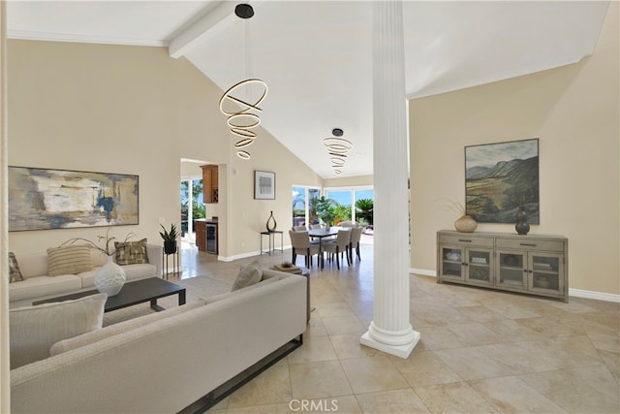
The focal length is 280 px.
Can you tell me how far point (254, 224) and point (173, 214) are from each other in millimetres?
2289

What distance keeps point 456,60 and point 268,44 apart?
10.3 feet

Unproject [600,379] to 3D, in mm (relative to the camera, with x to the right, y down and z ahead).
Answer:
(2344, 1393, 2252)

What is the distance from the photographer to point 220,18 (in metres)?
4.31

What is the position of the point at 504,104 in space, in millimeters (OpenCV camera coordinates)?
(3166, -1674, 4543)

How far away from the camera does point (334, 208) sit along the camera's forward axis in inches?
411

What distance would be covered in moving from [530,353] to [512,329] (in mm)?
527

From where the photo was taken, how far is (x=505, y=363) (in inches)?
97.5

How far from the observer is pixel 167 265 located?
5.41 metres

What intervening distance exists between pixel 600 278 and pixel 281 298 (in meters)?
4.62

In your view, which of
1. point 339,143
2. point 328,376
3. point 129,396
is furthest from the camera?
point 339,143

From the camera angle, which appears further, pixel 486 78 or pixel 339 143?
pixel 339 143

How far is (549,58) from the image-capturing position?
405 cm

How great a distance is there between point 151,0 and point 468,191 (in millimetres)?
5635

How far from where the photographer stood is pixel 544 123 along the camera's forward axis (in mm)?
4262

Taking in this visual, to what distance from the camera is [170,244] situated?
5277 millimetres

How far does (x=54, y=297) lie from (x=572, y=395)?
198 inches

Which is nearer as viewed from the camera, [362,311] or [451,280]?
[362,311]

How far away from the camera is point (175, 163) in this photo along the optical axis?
18.9 feet

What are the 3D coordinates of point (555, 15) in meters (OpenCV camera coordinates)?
(3.03, -2.35, 3.43)

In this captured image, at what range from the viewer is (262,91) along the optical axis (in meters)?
6.39

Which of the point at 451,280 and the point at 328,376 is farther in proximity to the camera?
the point at 451,280

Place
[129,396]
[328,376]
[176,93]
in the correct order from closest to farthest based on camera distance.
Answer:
[129,396], [328,376], [176,93]
